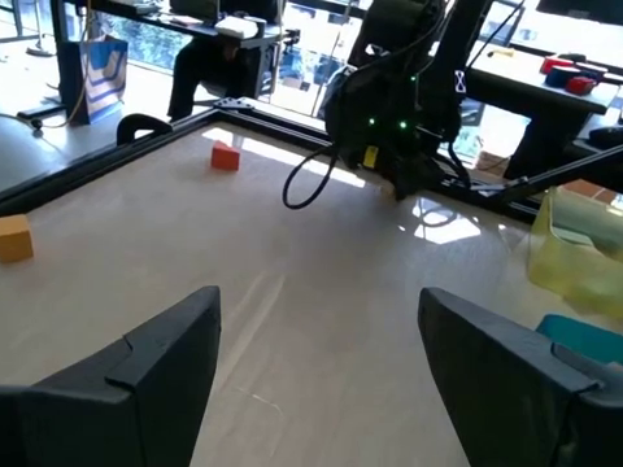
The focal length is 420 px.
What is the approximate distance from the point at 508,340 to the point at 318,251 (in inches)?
16.84

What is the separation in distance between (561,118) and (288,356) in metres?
0.897

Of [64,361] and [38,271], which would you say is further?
[38,271]

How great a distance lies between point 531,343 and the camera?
77mm

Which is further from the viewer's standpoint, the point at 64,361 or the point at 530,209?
the point at 530,209

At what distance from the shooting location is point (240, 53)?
90.09 inches

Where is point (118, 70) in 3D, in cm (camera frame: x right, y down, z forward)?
(-144.5, -121.9, 302.1)

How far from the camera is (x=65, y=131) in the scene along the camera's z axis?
8.267 ft

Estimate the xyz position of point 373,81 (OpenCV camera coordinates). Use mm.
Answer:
(65, -165, 462)

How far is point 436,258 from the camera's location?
55.0 centimetres

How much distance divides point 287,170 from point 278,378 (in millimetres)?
395

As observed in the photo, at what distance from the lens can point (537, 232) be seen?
0.610 m

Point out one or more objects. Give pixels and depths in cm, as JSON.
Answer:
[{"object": "small orange cube", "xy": [12, 239], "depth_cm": 35.8}, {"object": "red block", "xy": [225, 157], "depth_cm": 61.4}]

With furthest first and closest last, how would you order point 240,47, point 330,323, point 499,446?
point 240,47 → point 330,323 → point 499,446

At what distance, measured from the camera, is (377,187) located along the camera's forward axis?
0.687 m

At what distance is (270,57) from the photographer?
252.1 cm

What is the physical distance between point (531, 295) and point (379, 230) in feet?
0.644

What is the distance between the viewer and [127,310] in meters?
0.359
